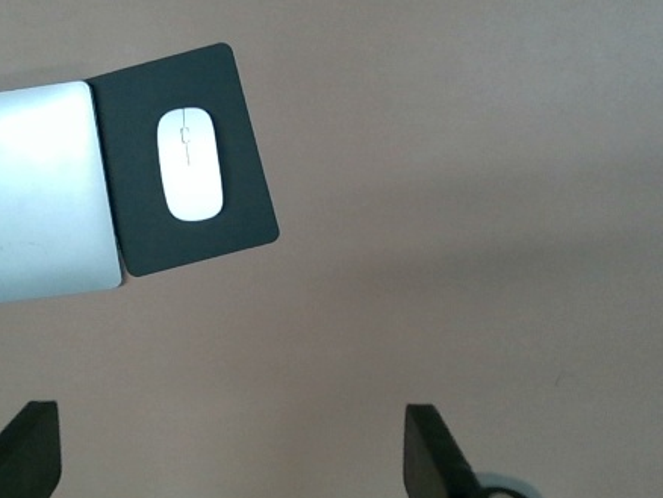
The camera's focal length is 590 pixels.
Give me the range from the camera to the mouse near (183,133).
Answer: 58.1cm
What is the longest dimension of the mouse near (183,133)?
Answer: 11.3cm
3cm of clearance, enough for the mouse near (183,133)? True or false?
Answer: false
